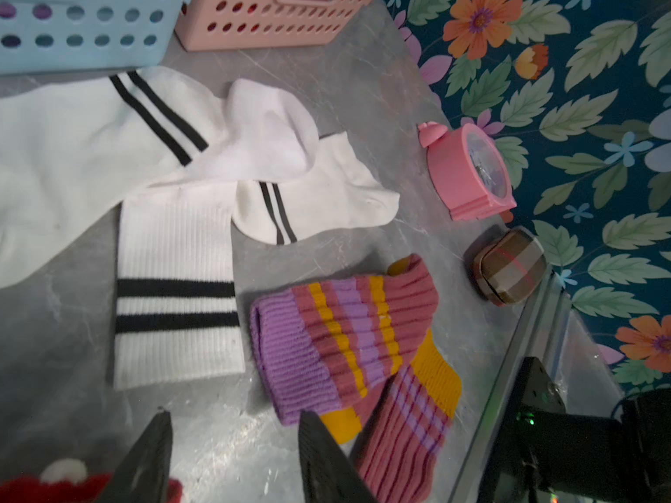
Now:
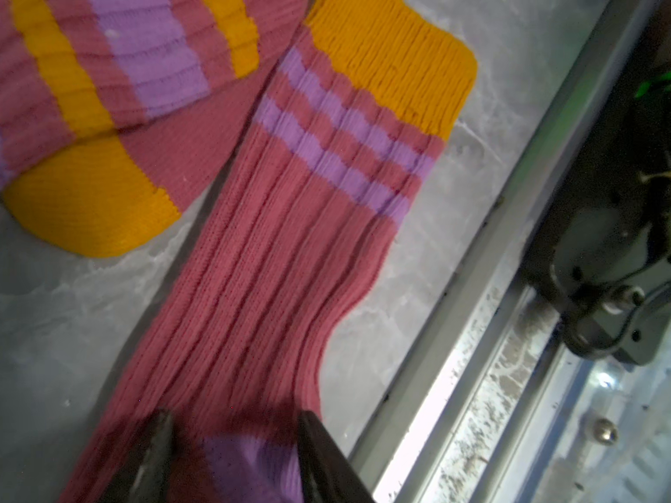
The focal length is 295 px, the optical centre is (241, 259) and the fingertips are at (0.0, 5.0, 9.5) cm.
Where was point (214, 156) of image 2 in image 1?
[375, 405]
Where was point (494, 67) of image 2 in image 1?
[464, 384]
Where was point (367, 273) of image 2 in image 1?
[427, 484]
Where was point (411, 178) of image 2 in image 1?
[441, 436]
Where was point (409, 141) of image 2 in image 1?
[439, 416]
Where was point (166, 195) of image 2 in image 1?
[358, 419]
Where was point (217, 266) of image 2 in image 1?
[373, 465]
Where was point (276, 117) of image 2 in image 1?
[397, 394]
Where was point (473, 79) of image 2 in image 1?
[460, 390]
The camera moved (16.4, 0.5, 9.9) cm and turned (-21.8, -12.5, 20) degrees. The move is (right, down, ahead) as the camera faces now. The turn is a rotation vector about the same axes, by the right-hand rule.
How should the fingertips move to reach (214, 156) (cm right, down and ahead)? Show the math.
Same point in image 1: (375, 405)
Lens distortion: small
With the camera's turn undone = (375, 405) rotated by (21.8, 12.5, -20) degrees = (473, 228)
Disparity in x = 473 − 214 = 259 px
Pixels from centre = 473 − 241 = 232 px
Depth = (focal length × move right − pixels from centre × move ahead) ÷ disparity = (295 × 16.4 − 232 × 9.9) ÷ 259 = (4838 − 2296.8) ÷ 259 = 2541.2 ÷ 259 = 9.8 cm
Right of the camera ≈ -0.9 cm
Down from the camera ≈ -3.2 cm
From the fingertips = (right, down, depth) − fingertips = (-0.9, -3.2, 9.8) − (0.0, 5.0, 9.5) = (-0.9, -8.2, 0.3) cm
Between the fingers? no
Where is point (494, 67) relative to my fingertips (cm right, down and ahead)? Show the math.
Same point in image 1: (464, 384)
Lens distortion: small, but non-square pixels can throw off triangulation
Depth ≈ 13.4 cm
Right of the camera ≈ 11.6 cm
Down from the camera ≈ -8.2 cm
From the fingertips = (right, down, depth) − fingertips = (11.6, -8.2, 13.4) − (0.0, 5.0, 9.5) = (11.6, -13.2, 3.9) cm
Between the fingers? no
